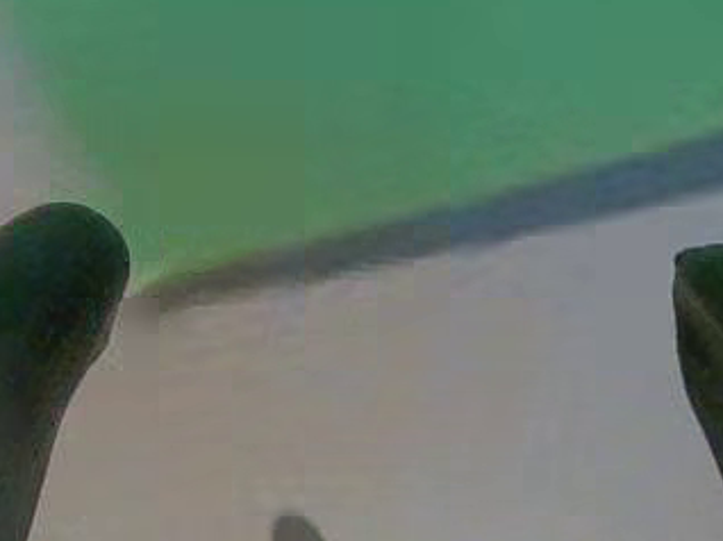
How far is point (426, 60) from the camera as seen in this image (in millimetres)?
145

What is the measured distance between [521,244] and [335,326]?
43 millimetres

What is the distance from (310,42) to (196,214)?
0.04 metres

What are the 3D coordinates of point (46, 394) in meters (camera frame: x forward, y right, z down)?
(0.083, -0.028, 0.011)

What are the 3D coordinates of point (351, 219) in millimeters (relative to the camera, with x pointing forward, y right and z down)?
(170, -2, -10)

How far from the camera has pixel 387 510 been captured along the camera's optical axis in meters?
0.27

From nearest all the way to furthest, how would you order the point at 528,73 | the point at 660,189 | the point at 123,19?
the point at 123,19 < the point at 528,73 < the point at 660,189

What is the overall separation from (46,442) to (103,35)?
6.4 cm

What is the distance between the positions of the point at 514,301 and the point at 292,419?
0.194ft

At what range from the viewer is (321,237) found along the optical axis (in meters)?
0.17

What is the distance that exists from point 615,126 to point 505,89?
0.092 feet

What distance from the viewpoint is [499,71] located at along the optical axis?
15.2 cm

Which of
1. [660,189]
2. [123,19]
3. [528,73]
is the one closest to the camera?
[123,19]

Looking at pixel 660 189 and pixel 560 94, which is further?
pixel 660 189

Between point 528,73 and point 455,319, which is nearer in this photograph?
point 528,73

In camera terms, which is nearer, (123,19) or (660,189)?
(123,19)

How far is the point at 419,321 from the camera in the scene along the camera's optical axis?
0.684ft

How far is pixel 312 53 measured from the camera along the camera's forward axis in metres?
0.14

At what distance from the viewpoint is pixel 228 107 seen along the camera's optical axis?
0.14m

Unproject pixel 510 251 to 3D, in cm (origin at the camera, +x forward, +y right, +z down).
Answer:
(19.9, 3.1, -0.4)

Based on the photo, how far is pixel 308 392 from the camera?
0.21m

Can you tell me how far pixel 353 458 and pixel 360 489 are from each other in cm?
1.8

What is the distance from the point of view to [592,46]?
0.15m
